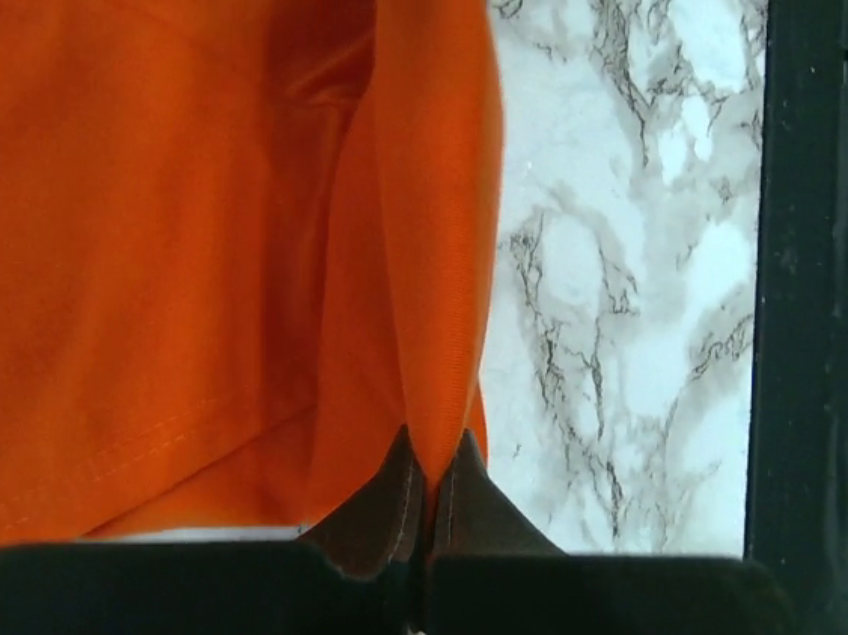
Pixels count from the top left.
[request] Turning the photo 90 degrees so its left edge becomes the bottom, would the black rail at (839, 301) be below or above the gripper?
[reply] above
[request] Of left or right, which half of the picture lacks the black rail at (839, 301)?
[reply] left
